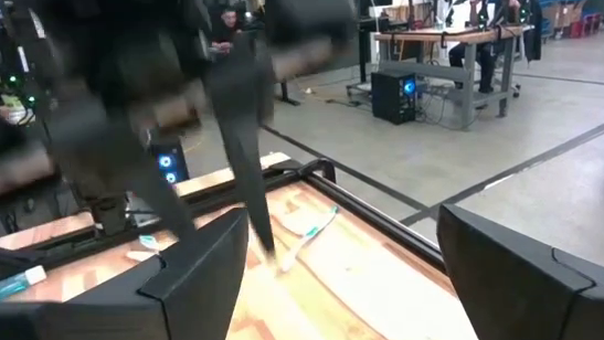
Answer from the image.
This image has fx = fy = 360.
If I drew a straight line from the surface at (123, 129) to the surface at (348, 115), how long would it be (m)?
3.992 m
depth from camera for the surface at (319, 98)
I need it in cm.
494.7 cm
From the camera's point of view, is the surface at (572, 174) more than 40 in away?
yes
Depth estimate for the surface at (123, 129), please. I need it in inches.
5.5 in
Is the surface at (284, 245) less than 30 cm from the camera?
no
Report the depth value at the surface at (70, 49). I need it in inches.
5.6 in
